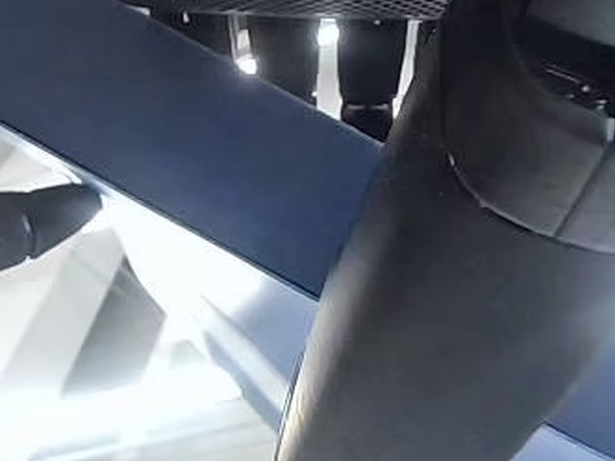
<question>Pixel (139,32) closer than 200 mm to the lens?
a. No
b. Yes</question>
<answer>b.</answer>
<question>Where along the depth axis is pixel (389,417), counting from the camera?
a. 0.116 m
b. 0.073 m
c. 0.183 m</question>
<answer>b.</answer>
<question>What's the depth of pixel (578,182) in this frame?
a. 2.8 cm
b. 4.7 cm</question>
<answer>b.</answer>
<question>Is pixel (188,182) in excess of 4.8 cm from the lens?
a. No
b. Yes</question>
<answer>b.</answer>
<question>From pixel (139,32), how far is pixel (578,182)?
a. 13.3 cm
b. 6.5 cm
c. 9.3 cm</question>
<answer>c.</answer>
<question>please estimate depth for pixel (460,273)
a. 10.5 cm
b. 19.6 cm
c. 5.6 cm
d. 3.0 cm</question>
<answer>c.</answer>
